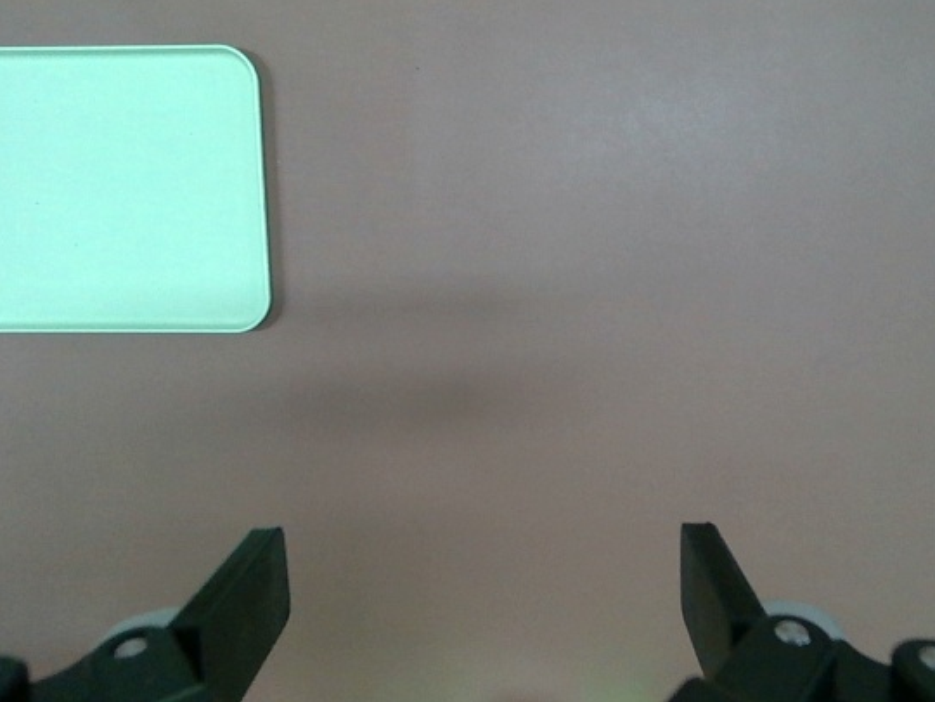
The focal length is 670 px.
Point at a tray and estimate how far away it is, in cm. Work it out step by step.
Pixel: (118, 208)
Edges: (120, 47), (120, 330)
Size in pixels = 330 - 47 = 283 px
True size ≈ 26.7 cm
Distance from the camera = focal length × true size / size in pixels = 670 × 26.7 / 283 = 63.2 cm
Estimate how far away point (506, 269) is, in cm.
63.3
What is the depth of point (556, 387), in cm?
64.8
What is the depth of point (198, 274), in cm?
64.1
